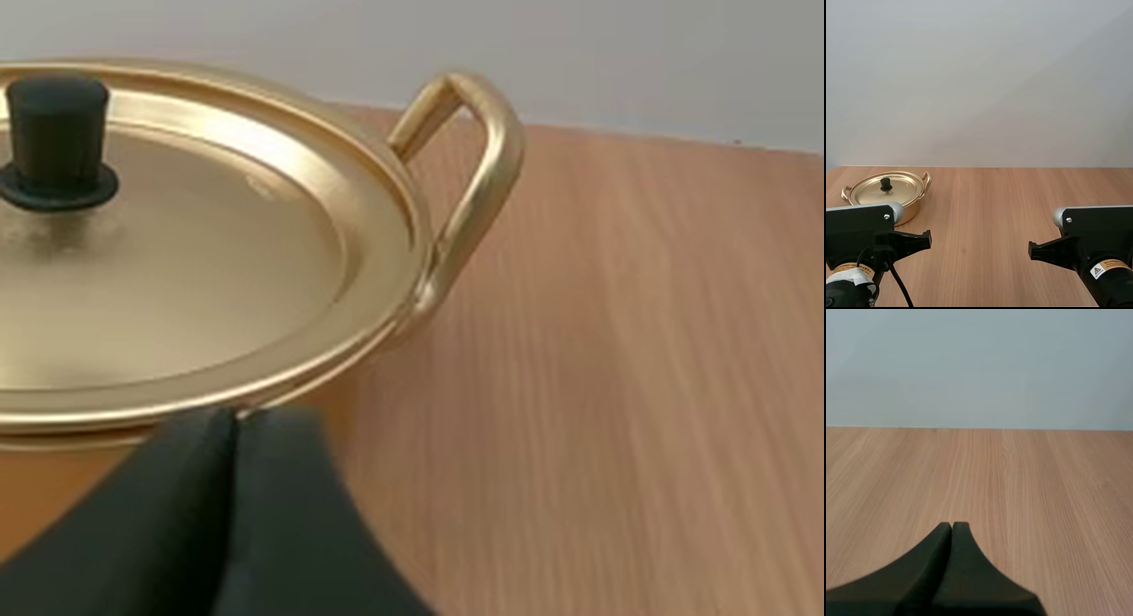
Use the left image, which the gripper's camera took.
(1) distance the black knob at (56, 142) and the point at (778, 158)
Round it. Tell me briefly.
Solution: My estimate is 32 cm.
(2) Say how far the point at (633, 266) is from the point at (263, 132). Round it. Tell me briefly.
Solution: Just about 15 cm.
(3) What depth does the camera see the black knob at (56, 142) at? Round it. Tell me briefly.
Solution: Approximately 27 cm.
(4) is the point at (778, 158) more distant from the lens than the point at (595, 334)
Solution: yes
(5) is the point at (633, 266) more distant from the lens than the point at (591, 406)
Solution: yes
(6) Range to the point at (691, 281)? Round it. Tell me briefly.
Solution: Estimated at 42 cm.
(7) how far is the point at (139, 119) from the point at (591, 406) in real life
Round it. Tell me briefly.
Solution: ~15 cm
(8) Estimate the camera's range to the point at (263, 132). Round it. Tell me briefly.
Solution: About 33 cm from the camera.
